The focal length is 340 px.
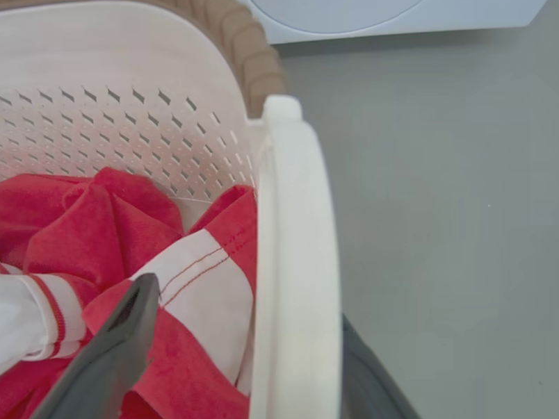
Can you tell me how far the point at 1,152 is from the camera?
17.3 cm

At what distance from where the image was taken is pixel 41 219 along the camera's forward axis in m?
0.169

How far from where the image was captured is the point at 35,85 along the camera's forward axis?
13.9 cm

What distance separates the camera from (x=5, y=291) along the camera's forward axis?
107 millimetres

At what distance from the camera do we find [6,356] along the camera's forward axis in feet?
0.338

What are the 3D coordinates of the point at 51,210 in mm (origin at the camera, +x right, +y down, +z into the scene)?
(-126, 0, 170)

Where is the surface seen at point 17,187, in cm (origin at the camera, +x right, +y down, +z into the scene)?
(-15.1, -1.4, 17.3)

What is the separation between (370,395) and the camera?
0.068m

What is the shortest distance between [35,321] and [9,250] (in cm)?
8.3

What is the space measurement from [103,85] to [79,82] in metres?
0.012

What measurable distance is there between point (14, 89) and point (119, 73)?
0.058 meters

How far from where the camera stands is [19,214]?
0.168 metres

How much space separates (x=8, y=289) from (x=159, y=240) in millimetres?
68

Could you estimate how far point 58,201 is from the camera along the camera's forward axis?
0.170 meters

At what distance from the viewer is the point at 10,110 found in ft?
0.491

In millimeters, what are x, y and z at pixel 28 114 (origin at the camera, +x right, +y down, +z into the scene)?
(-125, -49, 152)
